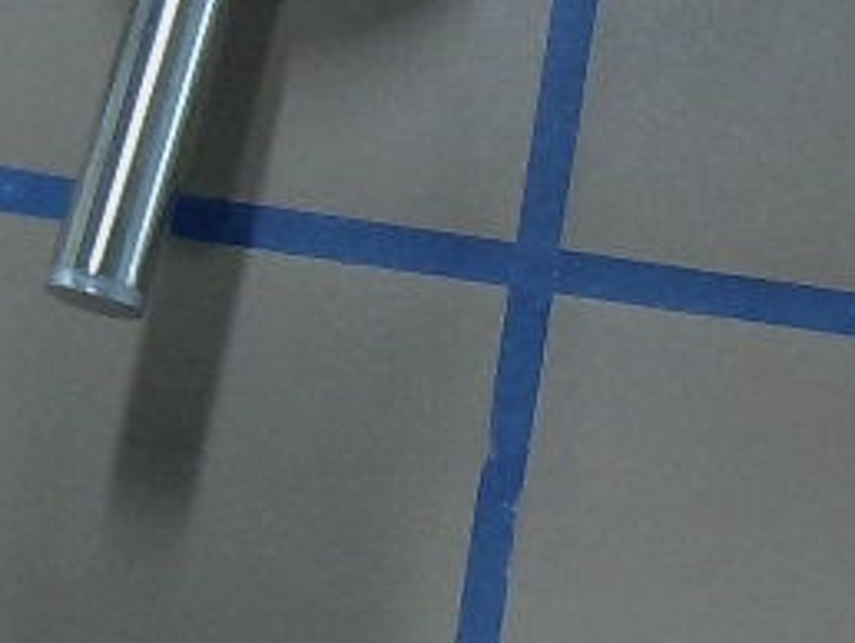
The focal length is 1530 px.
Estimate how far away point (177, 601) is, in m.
0.341
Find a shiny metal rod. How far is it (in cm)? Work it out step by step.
Pixel: (127, 183)
Endpoints: (118, 61), (201, 85)
Size in pixels = sqrt((201 - 118)**2 + (85 - 61)**2) = 86 px
Physical size ~ 1.6 cm
Depth = focal length * physical size / size in pixels = 1530 * 1.6 / 86 = 28.5 cm
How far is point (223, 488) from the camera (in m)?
0.342
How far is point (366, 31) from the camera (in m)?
0.345
